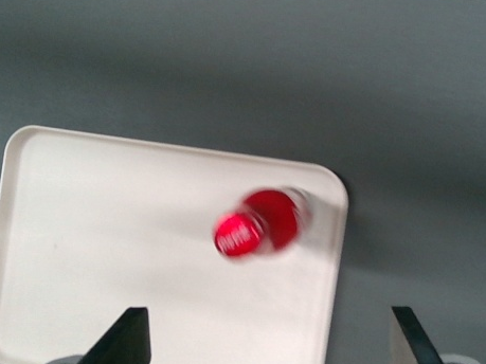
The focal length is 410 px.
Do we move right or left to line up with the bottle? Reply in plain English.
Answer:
The bottle? left.
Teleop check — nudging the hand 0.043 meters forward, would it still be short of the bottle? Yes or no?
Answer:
yes
